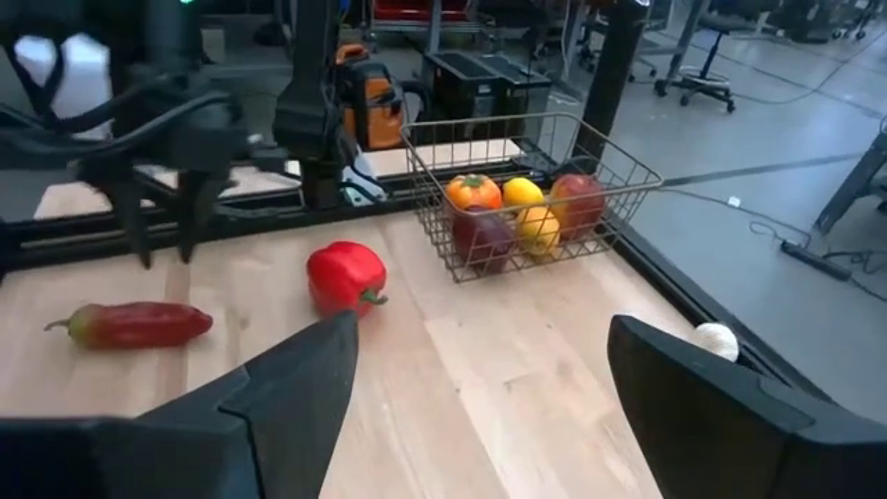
Prompt: In this wrist-cam shot, is the pepper at (347, 269) on the left or the right side of the fingers? Reply in plain English.
Response: I'd say left.

Prompt: how far in front of the tool tip is the pepper at (347, 269), along the approach
Reply in plain English.
Response: The pepper at (347, 269): 0.322 meters.

